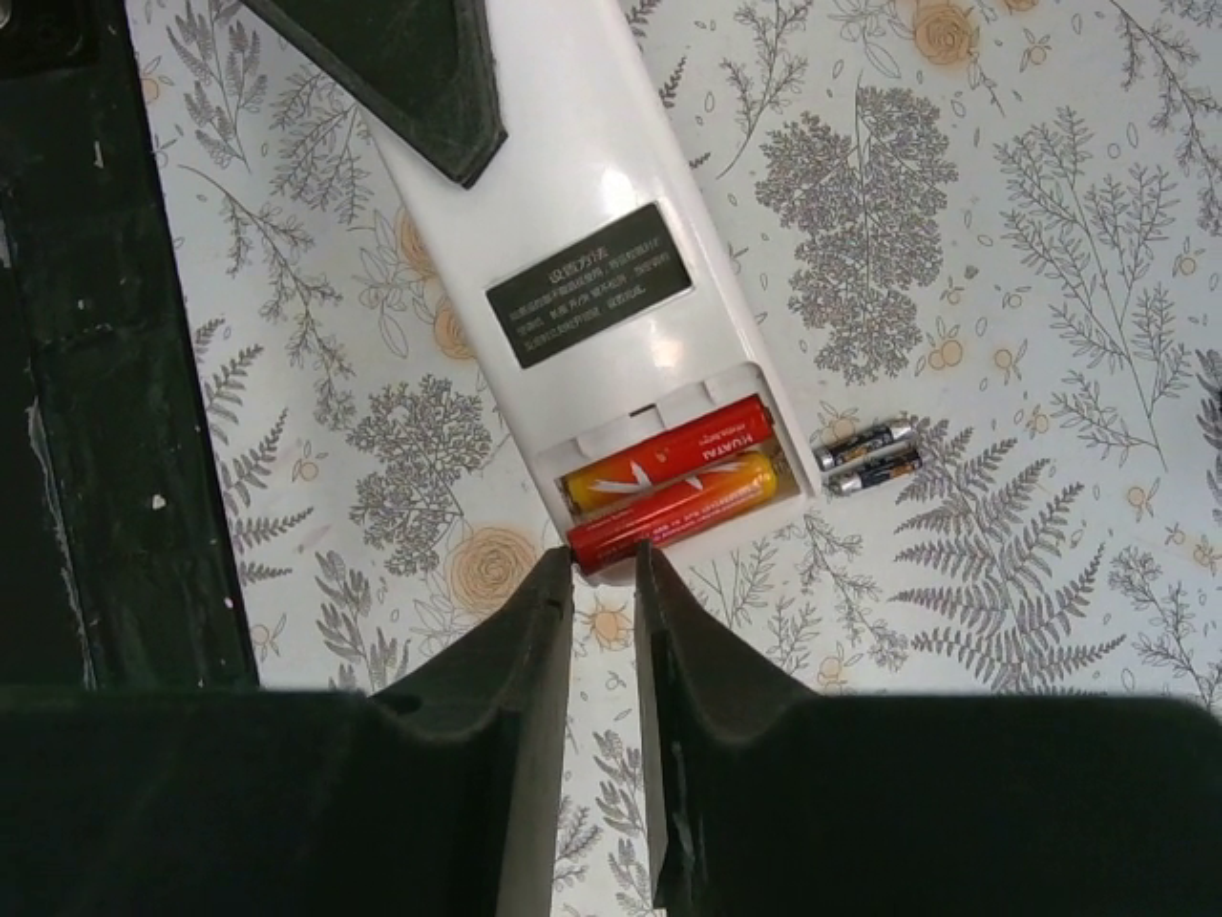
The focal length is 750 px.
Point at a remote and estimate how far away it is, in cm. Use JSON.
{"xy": [573, 287], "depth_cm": 14.4}
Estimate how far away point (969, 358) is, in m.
0.33
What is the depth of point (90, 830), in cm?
3.1
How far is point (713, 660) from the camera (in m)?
0.09
